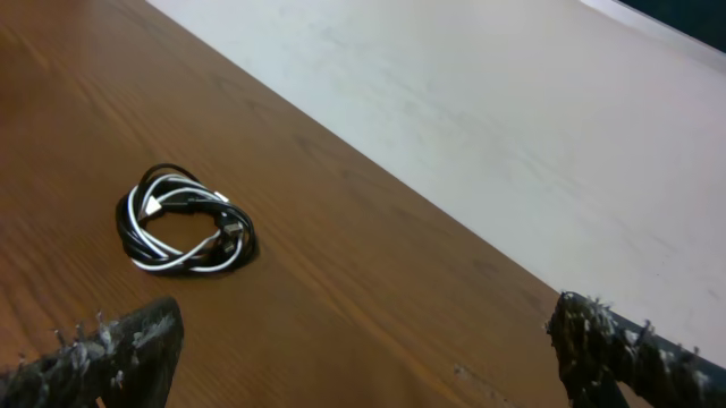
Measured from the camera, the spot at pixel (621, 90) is 48.2 cm away.
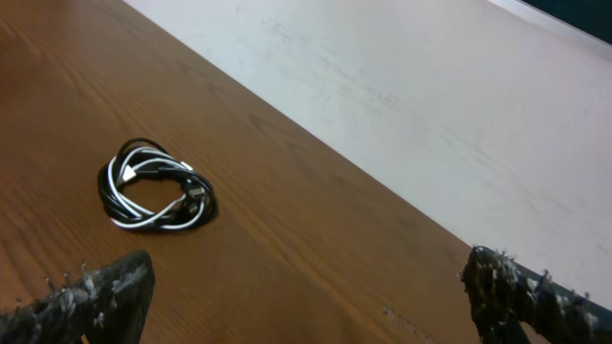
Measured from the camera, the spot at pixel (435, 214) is 59.2 cm away.
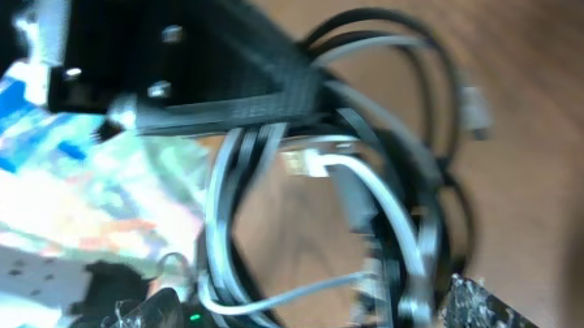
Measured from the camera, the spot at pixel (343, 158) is 14.7 cm away.
